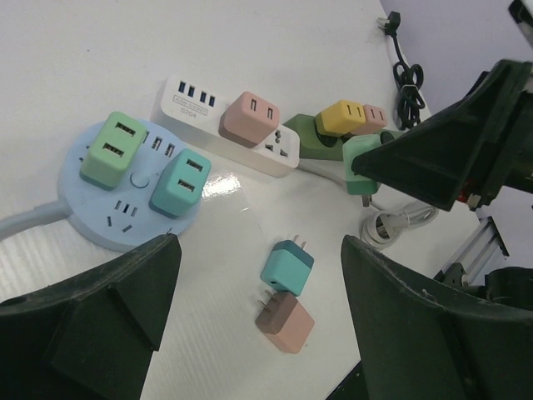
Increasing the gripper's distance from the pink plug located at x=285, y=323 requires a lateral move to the left.
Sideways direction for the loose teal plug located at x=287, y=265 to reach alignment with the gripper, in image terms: left.
